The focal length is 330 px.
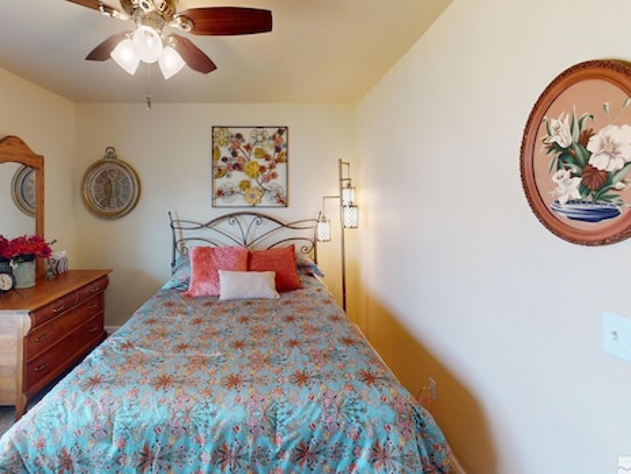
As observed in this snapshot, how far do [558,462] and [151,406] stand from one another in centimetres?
150

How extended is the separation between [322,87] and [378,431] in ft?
9.30

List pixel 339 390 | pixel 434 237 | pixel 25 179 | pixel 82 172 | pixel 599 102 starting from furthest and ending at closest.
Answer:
pixel 82 172 → pixel 25 179 → pixel 434 237 → pixel 339 390 → pixel 599 102

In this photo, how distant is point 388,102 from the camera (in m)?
2.86

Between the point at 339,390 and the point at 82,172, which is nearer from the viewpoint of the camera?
the point at 339,390

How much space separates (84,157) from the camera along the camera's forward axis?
11.0ft

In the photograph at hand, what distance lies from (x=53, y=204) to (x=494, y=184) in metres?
3.73

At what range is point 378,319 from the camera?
3.23 m

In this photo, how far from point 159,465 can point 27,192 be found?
2786mm

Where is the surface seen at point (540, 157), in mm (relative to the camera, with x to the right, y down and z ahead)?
(787, -286, 1315)

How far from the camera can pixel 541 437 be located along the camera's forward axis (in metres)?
1.38

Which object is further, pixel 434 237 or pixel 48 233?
pixel 48 233

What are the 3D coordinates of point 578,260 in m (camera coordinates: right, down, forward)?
(0.84, 0.08, 1.22)

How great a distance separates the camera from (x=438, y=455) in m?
1.44

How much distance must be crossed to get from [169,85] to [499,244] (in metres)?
2.87

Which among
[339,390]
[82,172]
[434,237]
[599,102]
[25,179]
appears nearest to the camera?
[599,102]

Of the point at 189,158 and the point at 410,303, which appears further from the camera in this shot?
the point at 189,158

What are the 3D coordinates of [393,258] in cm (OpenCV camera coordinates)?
(61, 17, 281)

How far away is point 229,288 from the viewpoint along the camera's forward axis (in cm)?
264

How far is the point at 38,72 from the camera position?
251 cm

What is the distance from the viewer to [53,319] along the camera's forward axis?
2.26 m

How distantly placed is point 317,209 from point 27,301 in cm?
271

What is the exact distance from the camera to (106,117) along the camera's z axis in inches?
132
